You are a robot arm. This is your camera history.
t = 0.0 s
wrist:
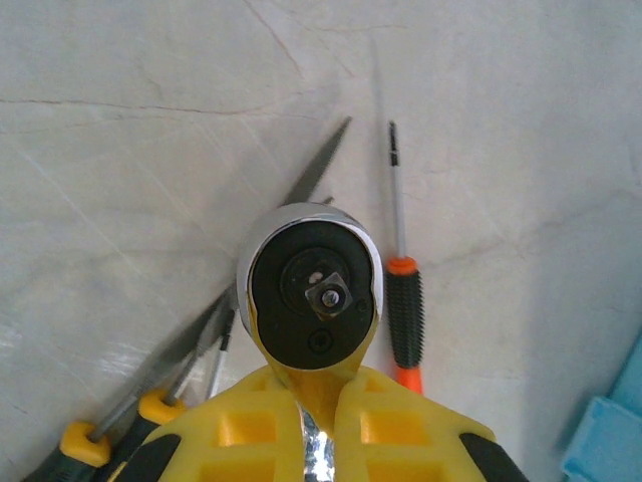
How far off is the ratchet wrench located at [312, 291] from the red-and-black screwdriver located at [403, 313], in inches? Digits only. 3.3
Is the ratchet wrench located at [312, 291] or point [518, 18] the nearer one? ratchet wrench located at [312, 291]
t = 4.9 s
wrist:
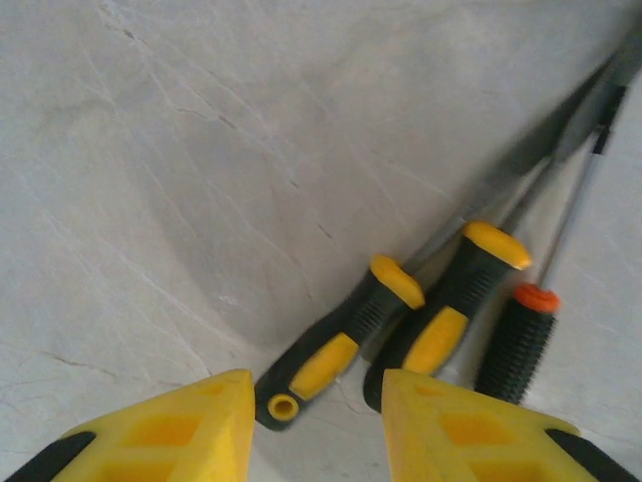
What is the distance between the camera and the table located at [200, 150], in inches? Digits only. 4.2
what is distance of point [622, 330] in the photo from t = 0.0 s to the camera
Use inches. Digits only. 8.4
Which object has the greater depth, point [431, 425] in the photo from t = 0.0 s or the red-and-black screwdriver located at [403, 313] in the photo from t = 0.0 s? red-and-black screwdriver located at [403, 313] in the photo from t = 0.0 s
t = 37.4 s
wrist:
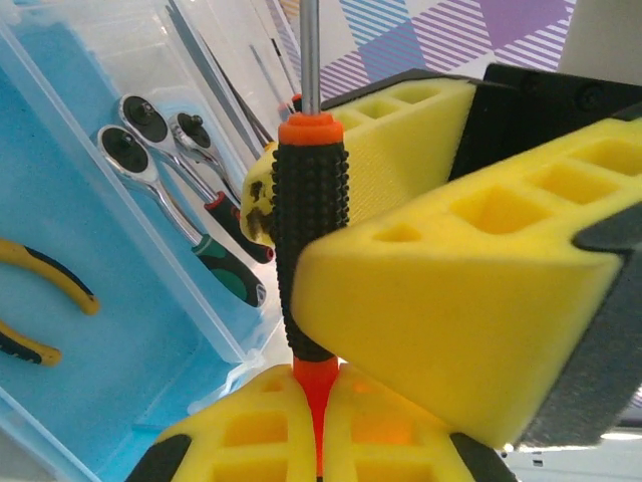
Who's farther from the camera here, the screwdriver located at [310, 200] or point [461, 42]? point [461, 42]
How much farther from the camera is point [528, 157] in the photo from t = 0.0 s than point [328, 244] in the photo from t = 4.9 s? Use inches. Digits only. 1.9
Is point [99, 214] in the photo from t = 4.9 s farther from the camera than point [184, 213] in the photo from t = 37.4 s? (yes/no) No.
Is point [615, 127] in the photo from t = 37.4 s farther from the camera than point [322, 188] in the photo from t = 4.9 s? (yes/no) No.
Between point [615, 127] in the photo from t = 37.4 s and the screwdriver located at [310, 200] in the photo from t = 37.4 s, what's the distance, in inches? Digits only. 2.2
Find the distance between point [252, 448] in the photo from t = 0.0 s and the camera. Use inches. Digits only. 2.3
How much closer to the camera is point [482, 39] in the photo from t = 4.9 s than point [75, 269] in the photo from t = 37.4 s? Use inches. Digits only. 7.0
